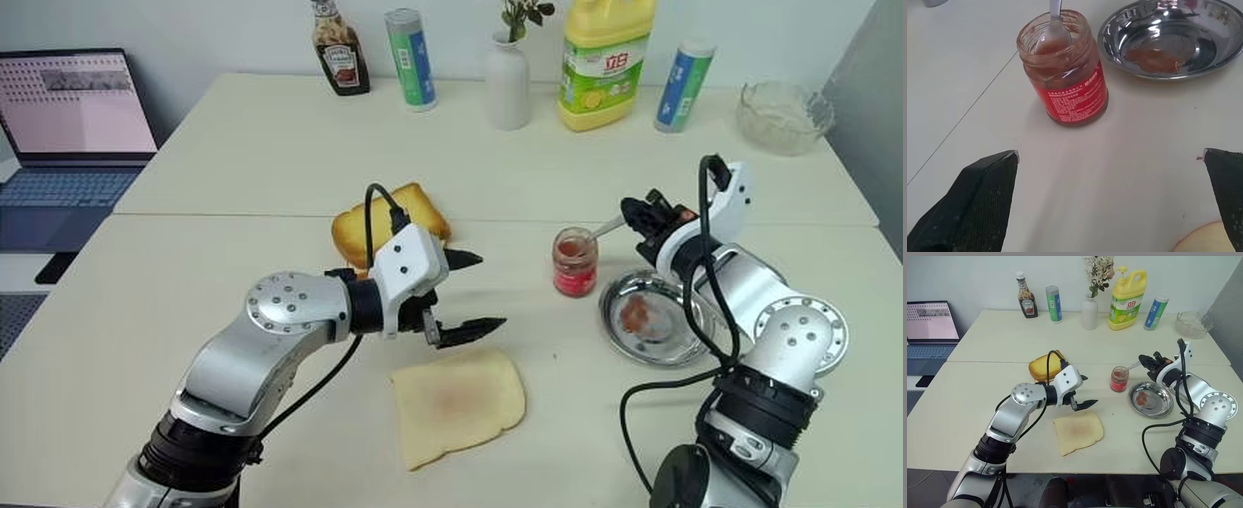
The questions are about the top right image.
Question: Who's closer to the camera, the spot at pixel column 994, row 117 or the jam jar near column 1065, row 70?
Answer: I'd say the jam jar near column 1065, row 70.

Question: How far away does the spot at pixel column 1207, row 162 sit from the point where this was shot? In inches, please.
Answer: It's 3.9in away.

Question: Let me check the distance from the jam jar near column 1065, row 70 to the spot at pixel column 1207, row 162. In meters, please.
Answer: approx 0.120m

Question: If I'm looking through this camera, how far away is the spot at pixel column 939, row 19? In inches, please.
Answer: Roughly 17.9in from the viewpoint.

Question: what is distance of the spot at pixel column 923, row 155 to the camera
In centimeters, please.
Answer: The spot at pixel column 923, row 155 sits about 26.3cm away.

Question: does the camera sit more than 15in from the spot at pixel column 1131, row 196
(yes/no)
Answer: No

